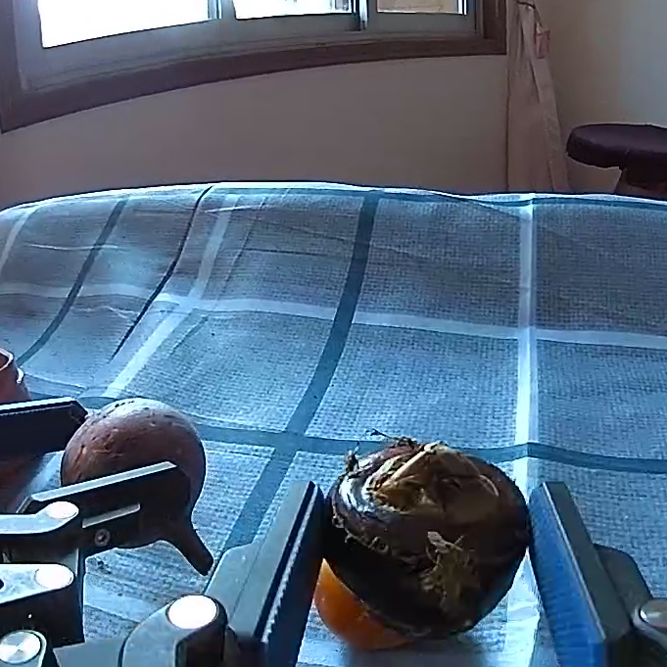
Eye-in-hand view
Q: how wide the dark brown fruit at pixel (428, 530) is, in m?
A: ~0.039 m
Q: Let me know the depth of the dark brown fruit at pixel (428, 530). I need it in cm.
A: ~10.7 cm
